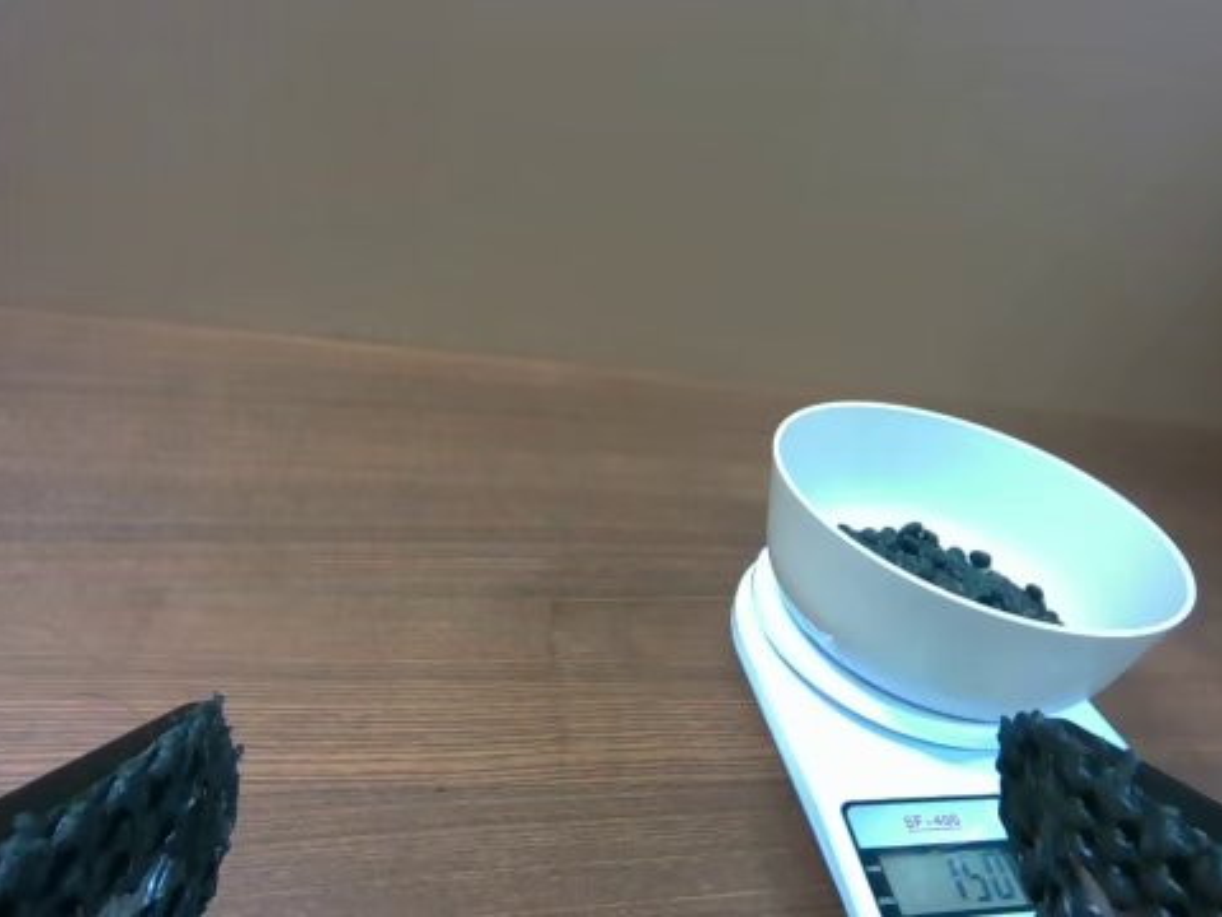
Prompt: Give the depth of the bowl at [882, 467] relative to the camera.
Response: 40.5 centimeters, roughly.

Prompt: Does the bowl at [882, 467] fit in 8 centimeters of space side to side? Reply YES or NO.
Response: NO.

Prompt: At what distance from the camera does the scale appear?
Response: I'd estimate 30.2 centimeters.

